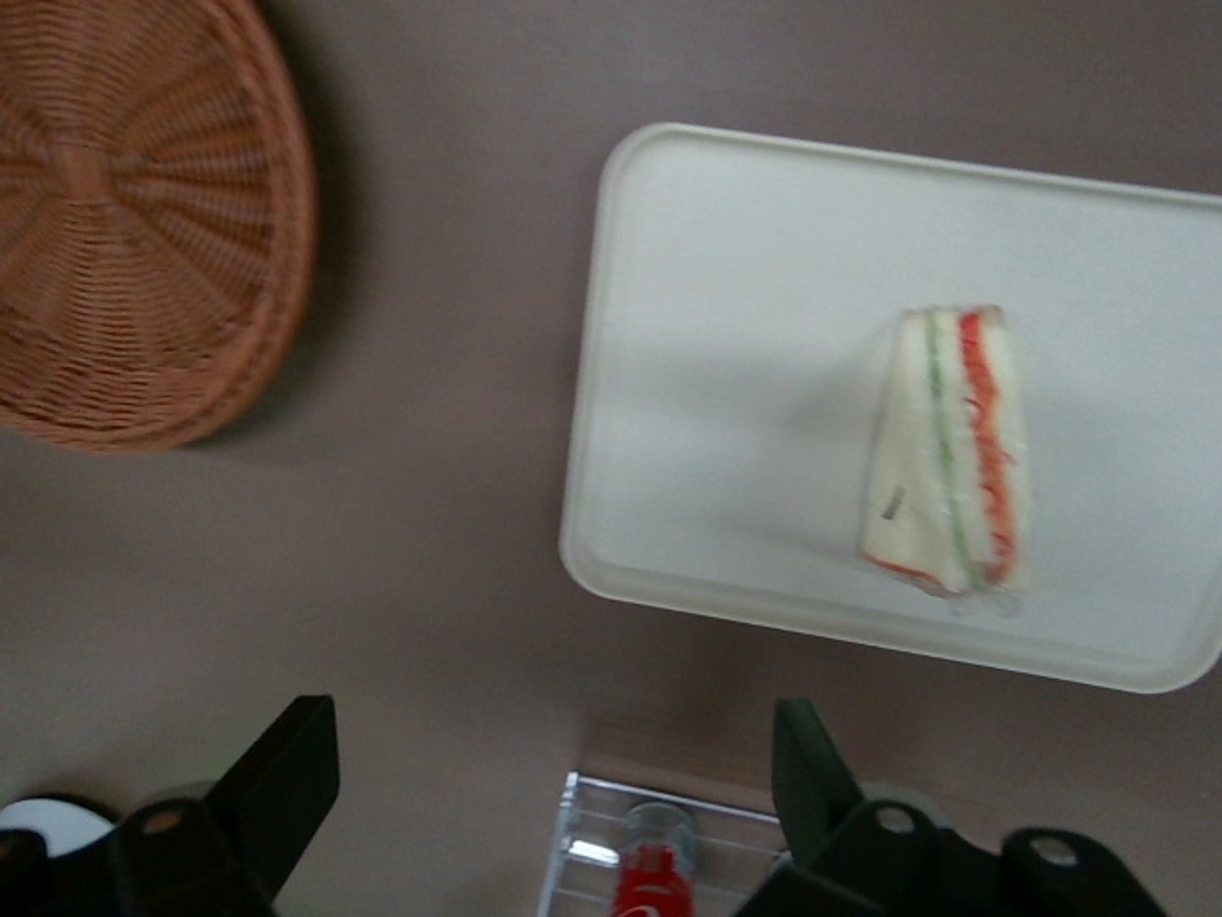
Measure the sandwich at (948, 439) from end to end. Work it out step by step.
Real span: about 16.2 cm
Opposite edges: (940, 593), (955, 309)
Span in the image = sqrt((955 - 940)^2 + (593 - 309)^2) = 284 px
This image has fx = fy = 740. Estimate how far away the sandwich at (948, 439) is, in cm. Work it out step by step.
Distance from the camera = focal length * real span / span in the image = 740 * 16.2 / 284 = 42.2 cm
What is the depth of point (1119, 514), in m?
0.401
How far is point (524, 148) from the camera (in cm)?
37.8
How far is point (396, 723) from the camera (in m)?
0.523
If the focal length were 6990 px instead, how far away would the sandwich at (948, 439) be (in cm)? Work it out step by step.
Distance from the camera = focal length * real span / span in the image = 6990 * 16.2 / 284 = 398.7 cm
